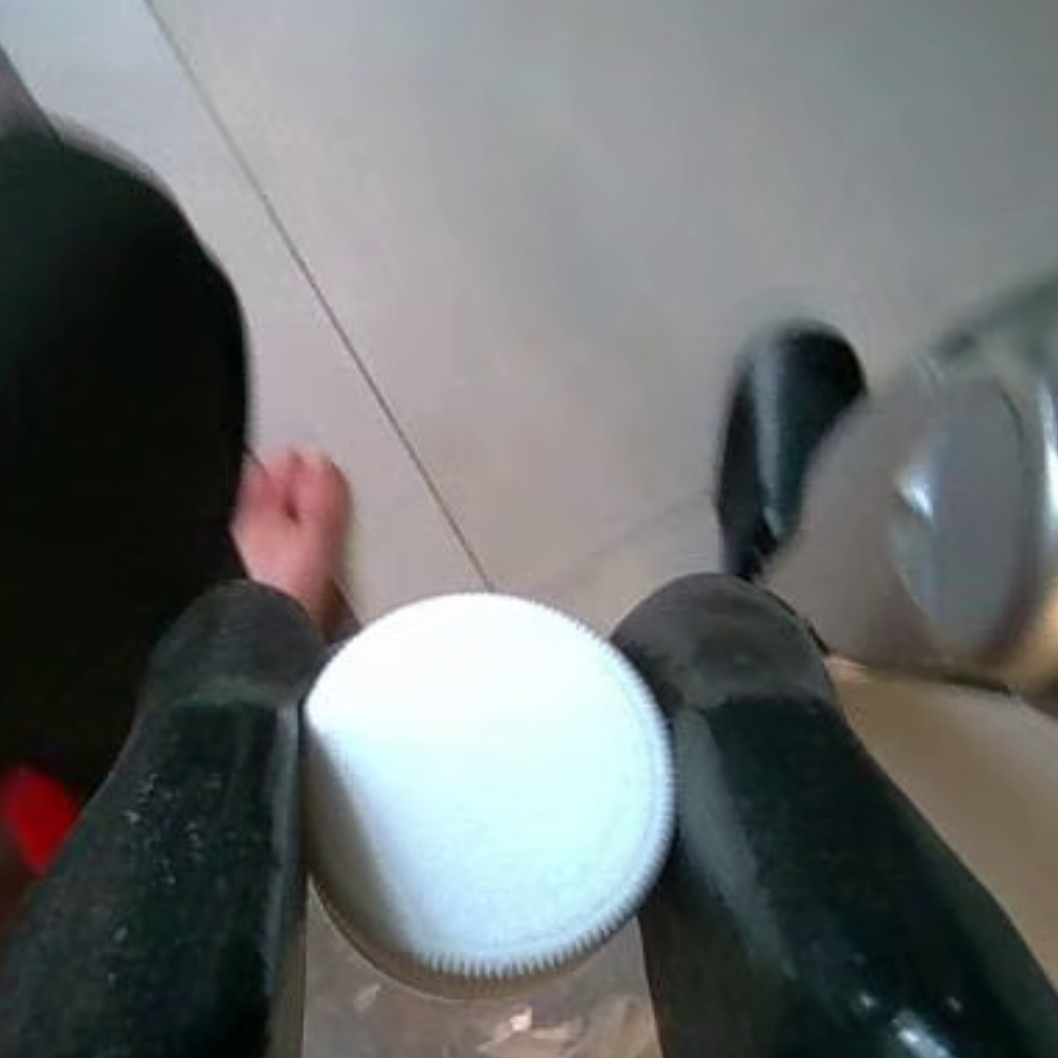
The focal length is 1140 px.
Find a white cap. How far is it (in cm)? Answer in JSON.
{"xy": [491, 761], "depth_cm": 8.0}
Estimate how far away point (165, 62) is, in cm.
65.0
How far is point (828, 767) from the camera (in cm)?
6.9
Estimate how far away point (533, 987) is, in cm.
7.8
